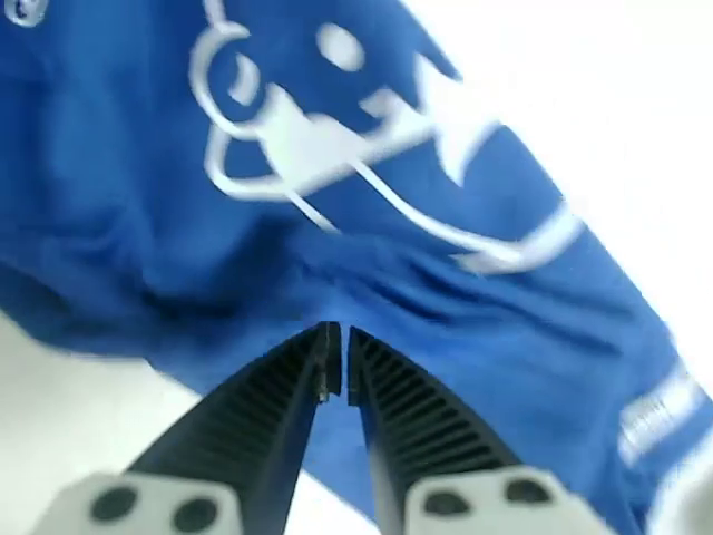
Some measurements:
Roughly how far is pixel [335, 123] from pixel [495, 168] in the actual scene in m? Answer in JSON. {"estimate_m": 0.051}
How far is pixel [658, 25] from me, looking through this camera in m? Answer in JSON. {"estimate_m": 0.152}
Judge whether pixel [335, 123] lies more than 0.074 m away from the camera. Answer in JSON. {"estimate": true}
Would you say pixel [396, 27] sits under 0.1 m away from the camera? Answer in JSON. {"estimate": false}
